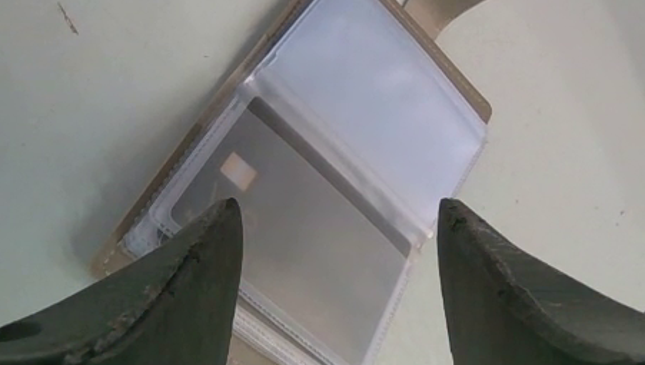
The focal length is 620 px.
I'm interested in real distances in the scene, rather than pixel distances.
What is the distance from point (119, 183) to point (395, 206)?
0.102 meters

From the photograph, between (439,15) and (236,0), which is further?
(439,15)

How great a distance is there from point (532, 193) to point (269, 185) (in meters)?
0.154

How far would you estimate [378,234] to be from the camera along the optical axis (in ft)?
0.762

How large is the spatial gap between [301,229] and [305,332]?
34mm

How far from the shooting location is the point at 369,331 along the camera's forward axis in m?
0.223

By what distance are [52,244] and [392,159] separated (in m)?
0.123

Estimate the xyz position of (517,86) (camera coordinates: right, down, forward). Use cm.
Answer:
(9.9, -4.9, 30.7)

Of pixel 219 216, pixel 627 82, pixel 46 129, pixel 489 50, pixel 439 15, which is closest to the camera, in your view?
pixel 219 216

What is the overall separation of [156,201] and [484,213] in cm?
15.5

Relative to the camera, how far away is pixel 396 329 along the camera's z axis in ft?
0.806

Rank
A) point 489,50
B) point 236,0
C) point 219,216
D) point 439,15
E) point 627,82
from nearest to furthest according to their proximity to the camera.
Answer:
point 219,216, point 236,0, point 439,15, point 489,50, point 627,82

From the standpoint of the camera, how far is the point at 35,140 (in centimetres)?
18.0

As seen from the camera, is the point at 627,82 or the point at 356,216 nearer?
the point at 356,216

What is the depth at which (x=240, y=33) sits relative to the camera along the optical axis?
8.75 inches

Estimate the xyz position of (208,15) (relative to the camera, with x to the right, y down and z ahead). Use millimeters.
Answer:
(-40, -59, 216)

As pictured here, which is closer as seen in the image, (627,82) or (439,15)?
(439,15)

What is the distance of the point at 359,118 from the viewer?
23.3 centimetres

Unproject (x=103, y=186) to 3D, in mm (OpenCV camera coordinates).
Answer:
(-66, 1, 189)

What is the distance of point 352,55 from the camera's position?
0.235m

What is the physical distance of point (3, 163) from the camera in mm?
175

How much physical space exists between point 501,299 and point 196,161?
0.423 feet

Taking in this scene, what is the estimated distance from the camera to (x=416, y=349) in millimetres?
250
